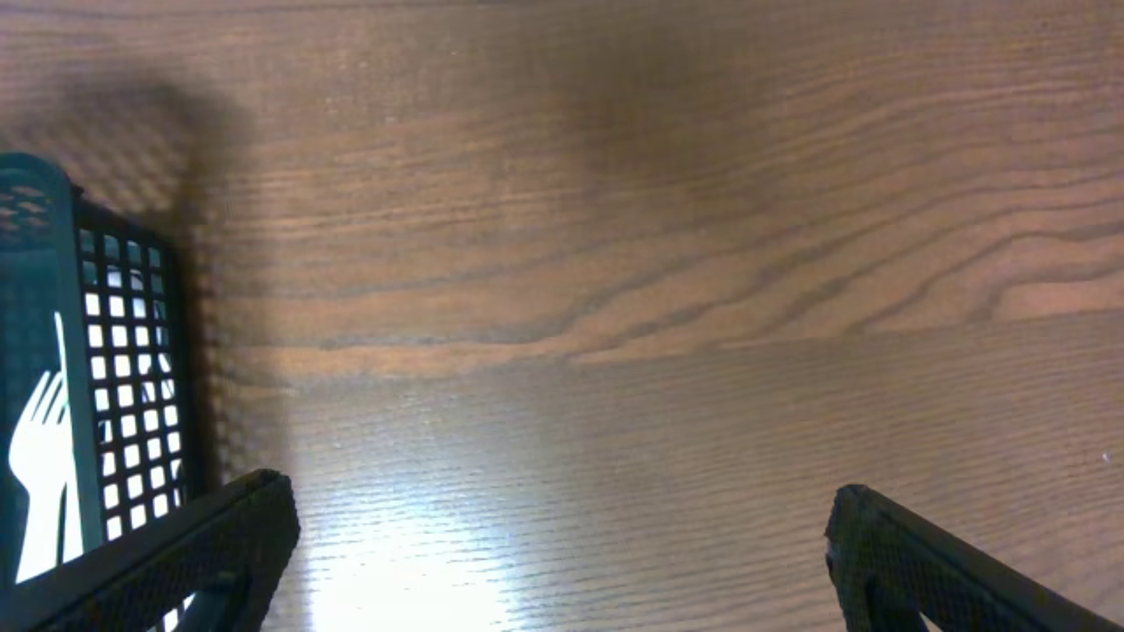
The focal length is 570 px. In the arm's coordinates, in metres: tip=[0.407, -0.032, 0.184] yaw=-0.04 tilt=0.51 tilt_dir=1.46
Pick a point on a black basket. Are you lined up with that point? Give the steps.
Black basket: pixel (92, 288)
Spot straight below the gripper: (543, 412)
Error right in the image ≈ -0.178 m
Error up in the image ≈ 0.053 m
Image right, in the arm's axes = (cos(yaw), sin(yaw)) = (cos(-0.04), sin(-0.04)) = (0.999, -0.040)
Image up, in the arm's axes = (-sin(yaw), cos(yaw)) = (0.040, 0.999)
Move = error right × image right + error up × image up = -0.178 × (0.999, -0.040) + 0.053 × (0.040, 0.999) = (-0.176, 0.060) m
Target = tip + move = (0.407, -0.032) + (-0.176, 0.060) = (0.231, 0.028) m
Length of the move = √((-0.176)² + 0.060²) = 0.186 m
Lined up (within 0.02 m)? 0.186 ≥ 0.02, so no
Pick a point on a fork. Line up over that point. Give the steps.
Fork: pixel (41, 450)
Spot straight below the gripper: (543, 412)
Error right in the image ≈ -0.237 m
Error up in the image ≈ -0.018 m
Image right, in the arm's axes = (cos(yaw), sin(yaw)) = (cos(-0.04), sin(-0.04)) = (0.999, -0.040)
Image up, in the arm's axes = (-sin(yaw), cos(yaw)) = (0.040, 0.999)
Move = error right × image right + error up × image up = -0.237 × (0.999, -0.040) + (-0.018) × (0.040, 0.999) = (-0.237, -0.009) m
Target = tip + move = (0.407, -0.032) + (-0.237, -0.009) = (0.170, -0.041) m
Length of the move = √((-0.237)² + (-0.009)²) = 0.237 m
Lined up before moving (within 0.02 m)? 0.237 ≥ 0.02, so no
